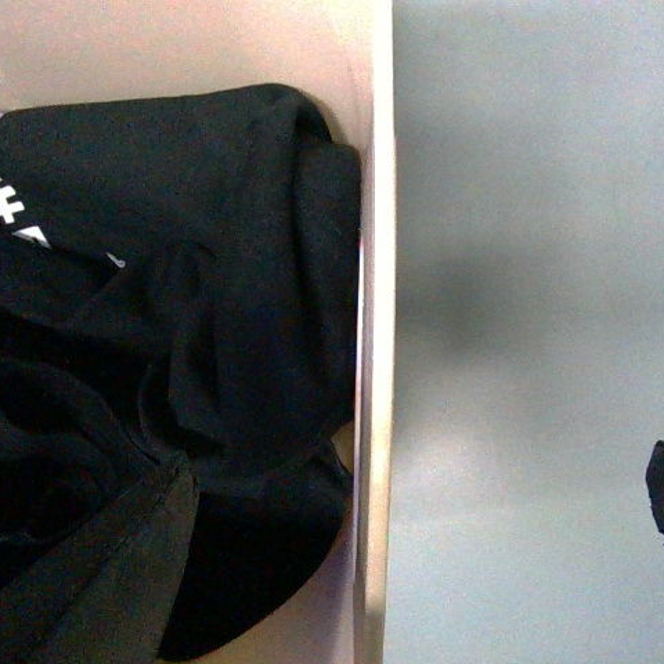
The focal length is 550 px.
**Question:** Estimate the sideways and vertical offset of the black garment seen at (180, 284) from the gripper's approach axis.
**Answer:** 9.5 cm to the left / 3.8 cm down.

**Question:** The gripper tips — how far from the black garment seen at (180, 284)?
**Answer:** 19.2 cm.

